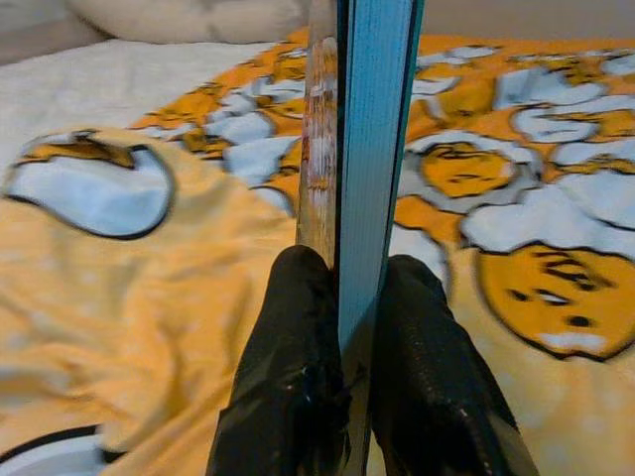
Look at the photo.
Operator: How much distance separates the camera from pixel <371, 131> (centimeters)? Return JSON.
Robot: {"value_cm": 6.7}
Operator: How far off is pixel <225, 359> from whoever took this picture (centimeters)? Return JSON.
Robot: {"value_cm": 24.8}
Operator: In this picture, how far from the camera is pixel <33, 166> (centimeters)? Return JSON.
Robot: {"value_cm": 33.7}
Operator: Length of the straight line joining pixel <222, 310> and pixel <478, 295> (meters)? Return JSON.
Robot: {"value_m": 0.185}
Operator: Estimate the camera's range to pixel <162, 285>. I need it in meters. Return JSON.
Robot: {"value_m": 0.295}
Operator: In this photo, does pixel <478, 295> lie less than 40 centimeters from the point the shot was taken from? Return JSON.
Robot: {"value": true}
